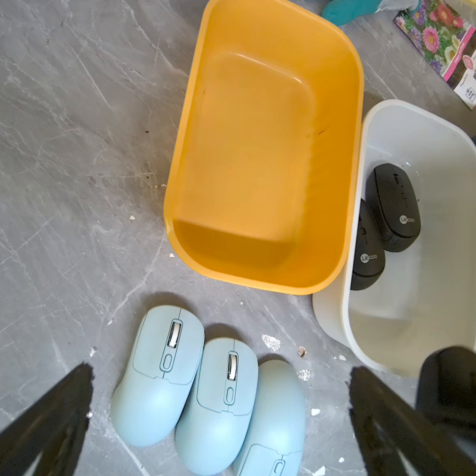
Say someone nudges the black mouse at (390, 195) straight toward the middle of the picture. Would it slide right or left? Left.
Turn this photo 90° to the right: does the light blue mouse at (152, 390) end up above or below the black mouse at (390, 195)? Above.
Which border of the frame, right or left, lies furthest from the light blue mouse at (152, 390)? Right.
